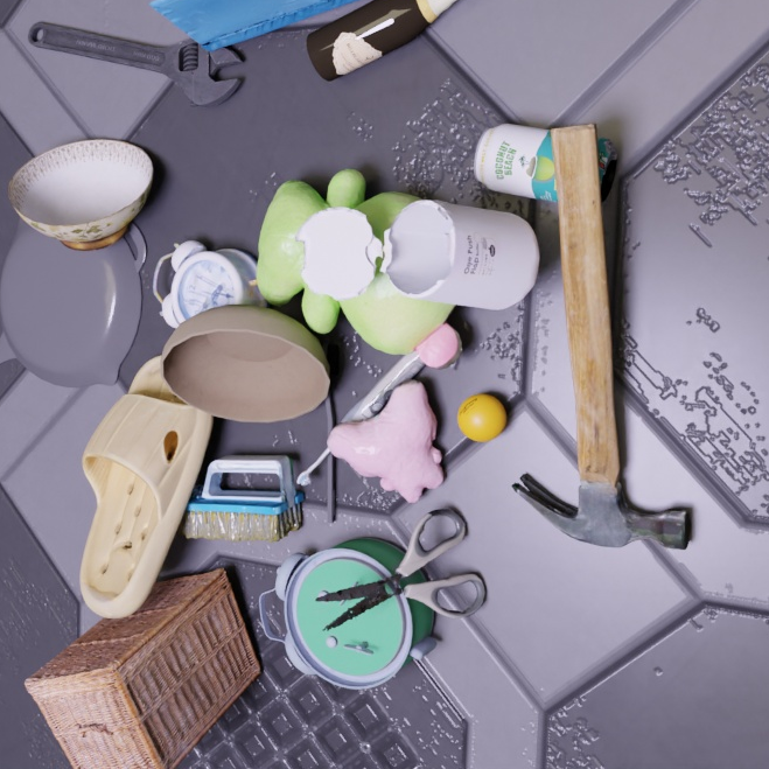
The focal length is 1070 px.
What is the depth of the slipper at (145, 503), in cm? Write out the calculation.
Edges: (169, 385), (86, 604)
Real size parallel to the image plane ≈ 22.1 cm
Size in pixels = √((169 - 86)² + (604 - 385)²) = 234 px
Distance from the camera = focal length · real size / size in pixels = 1070 · 22.1 / 234 = 101.1 cm
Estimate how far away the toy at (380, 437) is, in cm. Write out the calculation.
Edges: (329, 450), (426, 389)
Real size parallel to the image plane ≈ 9.9 cm
Size in pixels = √((426 - 329)² + (450 - 389)²) = 115 px
Distance from the camera = focal length · real size / size in pixels = 1070 · 9.9 / 115 = 92.1 cm
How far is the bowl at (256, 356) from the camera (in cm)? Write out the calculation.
Edges: (162, 363), (327, 363)
Real size parallel to the image plane ≈ 14.8 cm
Size in pixels = 327 - 162 = 165 px
Distance from the camera = focal length · real size / size in pixels = 1070 · 14.8 / 165 = 96.0 cm
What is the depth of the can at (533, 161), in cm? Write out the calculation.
Edges: (474, 152), (615, 176)
Real size parallel to the image plane ≈ 11.3 cm
Size in pixels = √((615 - 474)² + (176 - 152)²) = 143 px
Distance from the camera = focal length · real size / size in pixels = 1070 · 11.3 / 143 = 84.6 cm
